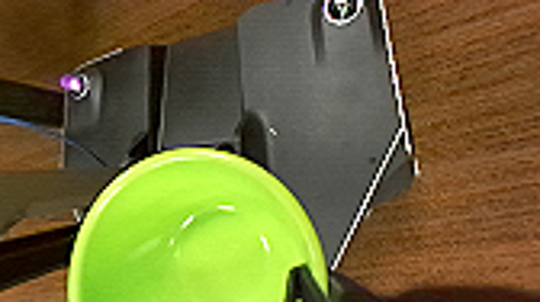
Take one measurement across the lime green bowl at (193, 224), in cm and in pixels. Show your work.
Actual span ≈ 10.6 cm
Opposite edges: (81, 224), (313, 224)
Span in the image = 313 - 81 = 232 px
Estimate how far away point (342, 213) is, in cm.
38.8
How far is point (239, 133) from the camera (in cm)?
42.4
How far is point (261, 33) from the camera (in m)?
0.48
